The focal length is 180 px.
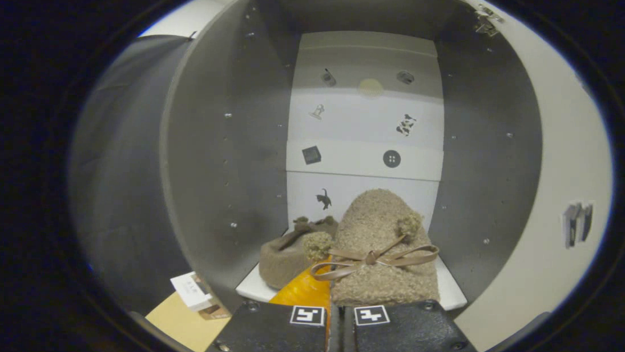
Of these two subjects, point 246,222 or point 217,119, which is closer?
point 217,119

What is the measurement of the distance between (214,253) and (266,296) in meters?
0.097

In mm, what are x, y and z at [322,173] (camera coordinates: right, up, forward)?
(21, 6, 386)

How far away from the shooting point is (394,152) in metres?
0.347

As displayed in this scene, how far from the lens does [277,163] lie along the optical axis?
1.182 ft

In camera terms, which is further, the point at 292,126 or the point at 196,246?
the point at 292,126

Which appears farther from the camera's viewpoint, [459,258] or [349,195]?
[349,195]

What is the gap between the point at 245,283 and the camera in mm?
218

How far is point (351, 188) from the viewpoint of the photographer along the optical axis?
0.376m

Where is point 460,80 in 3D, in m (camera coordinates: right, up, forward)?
(0.267, 0.218, 0.210)

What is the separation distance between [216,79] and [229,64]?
0.036m

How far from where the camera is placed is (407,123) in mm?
333

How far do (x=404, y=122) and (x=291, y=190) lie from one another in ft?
0.975

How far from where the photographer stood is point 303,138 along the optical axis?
387mm

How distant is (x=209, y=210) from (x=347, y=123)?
0.310 meters

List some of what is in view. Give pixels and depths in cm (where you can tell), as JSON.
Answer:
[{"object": "shoe cabinet", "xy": [224, 147], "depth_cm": 21.8}, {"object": "white cabinet door", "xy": [544, 216]}, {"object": "small white box", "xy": [192, 290]}, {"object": "white cabinet floor", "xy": [451, 296], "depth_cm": 14.7}, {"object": "dark handle", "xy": [571, 226]}]

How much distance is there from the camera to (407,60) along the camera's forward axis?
0.309 metres

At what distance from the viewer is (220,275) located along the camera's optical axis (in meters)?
0.196
